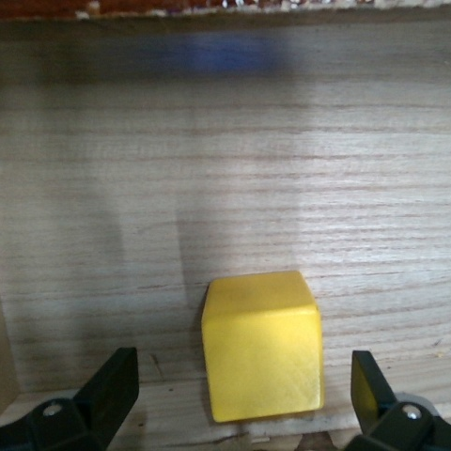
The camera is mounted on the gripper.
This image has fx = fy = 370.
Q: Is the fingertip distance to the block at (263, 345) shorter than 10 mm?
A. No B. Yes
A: A
